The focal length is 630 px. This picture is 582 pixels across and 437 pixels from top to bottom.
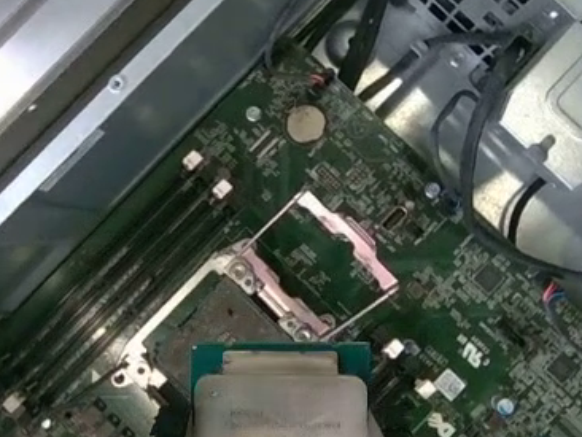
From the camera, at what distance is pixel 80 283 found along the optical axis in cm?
31.9

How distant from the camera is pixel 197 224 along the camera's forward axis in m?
0.323

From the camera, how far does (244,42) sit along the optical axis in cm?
27.3

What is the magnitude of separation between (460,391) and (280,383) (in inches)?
7.83

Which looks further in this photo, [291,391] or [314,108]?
[314,108]

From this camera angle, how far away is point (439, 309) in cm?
33.0

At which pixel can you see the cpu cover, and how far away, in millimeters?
(326, 255), 328 millimeters

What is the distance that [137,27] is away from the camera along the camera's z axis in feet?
0.579

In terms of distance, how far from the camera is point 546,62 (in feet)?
0.828

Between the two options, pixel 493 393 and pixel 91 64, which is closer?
pixel 91 64

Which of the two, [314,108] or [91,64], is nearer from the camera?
[91,64]

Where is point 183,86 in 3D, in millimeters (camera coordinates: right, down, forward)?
(-44, -54, 255)

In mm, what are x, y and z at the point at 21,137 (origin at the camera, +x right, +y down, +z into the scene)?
(-77, -23, 174)

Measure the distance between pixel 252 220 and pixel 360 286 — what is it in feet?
0.213

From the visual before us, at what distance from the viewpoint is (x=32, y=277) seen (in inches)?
12.37

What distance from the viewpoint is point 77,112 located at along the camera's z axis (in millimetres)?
176

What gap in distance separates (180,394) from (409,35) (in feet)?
0.748

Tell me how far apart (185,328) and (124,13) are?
183mm
